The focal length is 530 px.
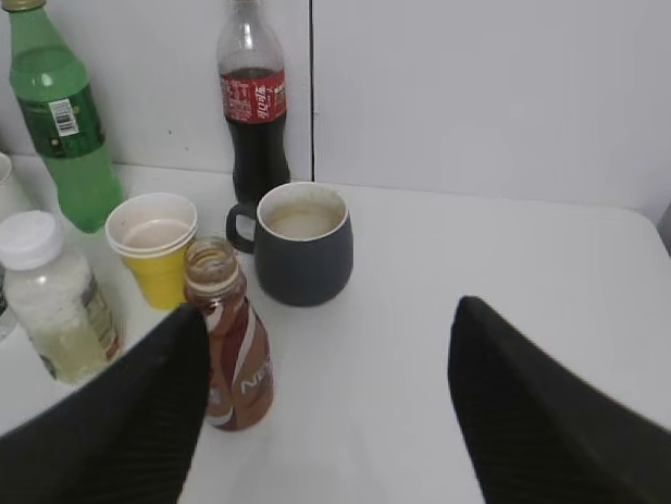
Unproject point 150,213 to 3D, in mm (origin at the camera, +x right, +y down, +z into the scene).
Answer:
(-162, -34, 471)

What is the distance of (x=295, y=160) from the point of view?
0.604 metres

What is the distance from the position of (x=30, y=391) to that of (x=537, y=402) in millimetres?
438

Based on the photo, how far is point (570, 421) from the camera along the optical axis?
0.074 metres

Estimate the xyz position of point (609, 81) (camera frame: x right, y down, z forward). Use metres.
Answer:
(0.252, -0.157, 0.488)

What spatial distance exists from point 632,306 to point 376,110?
302 mm

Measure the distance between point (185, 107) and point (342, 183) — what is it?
0.627 feet

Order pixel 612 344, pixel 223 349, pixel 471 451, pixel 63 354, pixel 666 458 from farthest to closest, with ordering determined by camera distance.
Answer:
pixel 612 344, pixel 63 354, pixel 223 349, pixel 471 451, pixel 666 458

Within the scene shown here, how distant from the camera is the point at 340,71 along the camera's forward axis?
0.517 metres

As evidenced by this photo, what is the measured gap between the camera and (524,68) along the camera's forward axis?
491 mm

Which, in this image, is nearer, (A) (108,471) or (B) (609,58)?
(A) (108,471)

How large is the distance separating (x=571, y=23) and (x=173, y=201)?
1.243ft

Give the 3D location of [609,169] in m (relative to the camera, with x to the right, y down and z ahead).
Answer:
(0.283, -0.086, 0.552)

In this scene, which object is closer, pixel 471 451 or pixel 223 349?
pixel 471 451

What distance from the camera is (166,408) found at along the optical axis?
95 mm

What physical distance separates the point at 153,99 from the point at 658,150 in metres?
0.523

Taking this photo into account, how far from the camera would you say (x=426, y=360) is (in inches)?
17.37

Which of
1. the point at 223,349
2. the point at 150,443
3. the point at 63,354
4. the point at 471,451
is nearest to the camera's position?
the point at 150,443

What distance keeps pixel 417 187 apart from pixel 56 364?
39.2cm

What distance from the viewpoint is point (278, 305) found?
481 millimetres

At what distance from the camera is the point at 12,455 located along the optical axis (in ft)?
0.222

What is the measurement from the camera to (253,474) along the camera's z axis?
376mm
